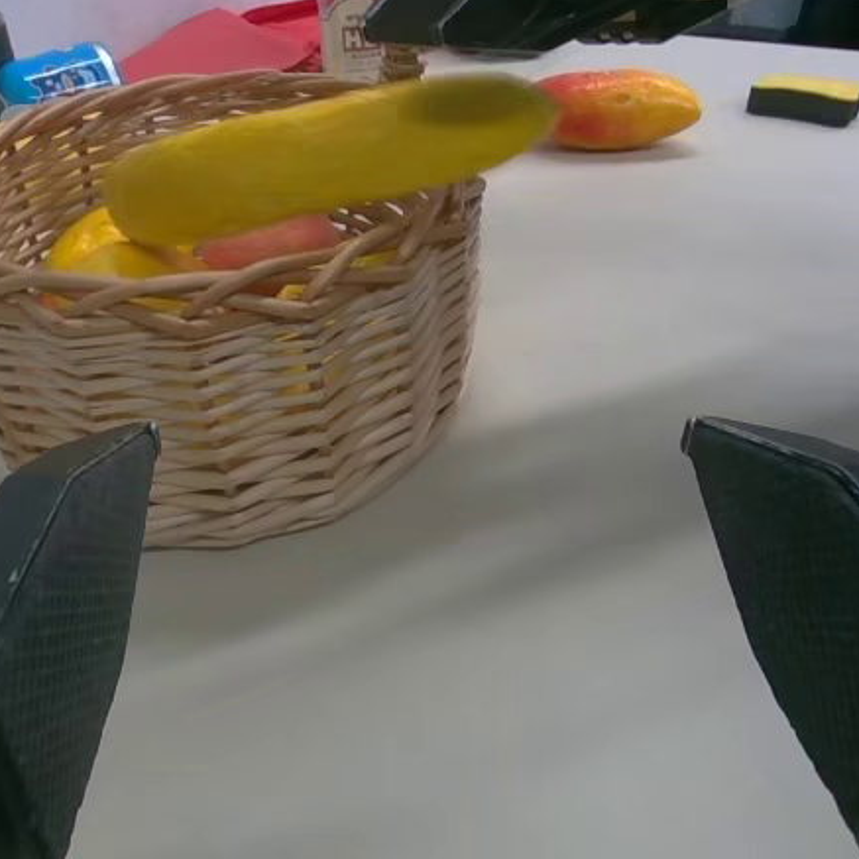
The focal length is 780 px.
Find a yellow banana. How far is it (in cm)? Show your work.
Location: (315, 152)
Endpoints: (104, 204), (553, 103)
Span in the image = √((553 − 104)² + (204 − 103)²) = 460 px
Actual span ≈ 13.3 cm
Distance from the camera = focal length × actual span / span in the image = 780 × 13.3 / 460 = 22.6 cm
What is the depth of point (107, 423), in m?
0.219
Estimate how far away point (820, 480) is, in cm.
7.5
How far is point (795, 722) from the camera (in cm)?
7.9
